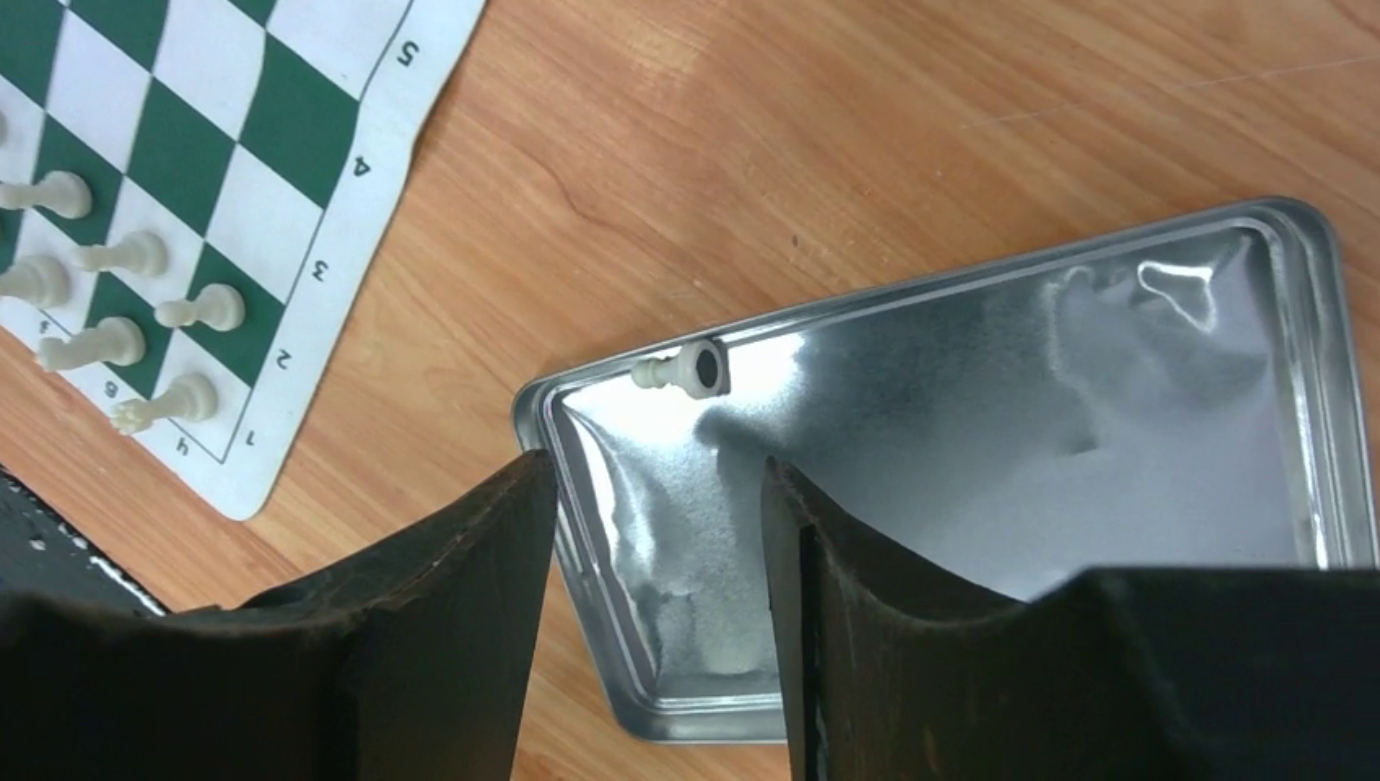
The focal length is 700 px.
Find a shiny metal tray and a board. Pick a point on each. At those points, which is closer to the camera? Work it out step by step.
Shiny metal tray: at (1066, 407), depth ≈ 16.4 cm
Board: at (227, 109), depth ≈ 21.5 cm
Compare the depths: 16.4 < 21.5
Closer: shiny metal tray
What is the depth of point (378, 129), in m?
0.200
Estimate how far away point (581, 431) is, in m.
0.204
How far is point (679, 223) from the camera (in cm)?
18.3
